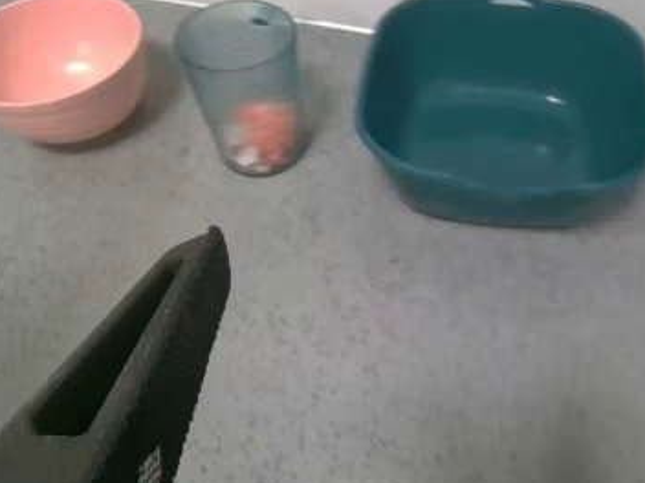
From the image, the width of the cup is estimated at 7 cm.
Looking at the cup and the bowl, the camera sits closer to the cup.
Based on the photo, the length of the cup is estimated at 13 cm.
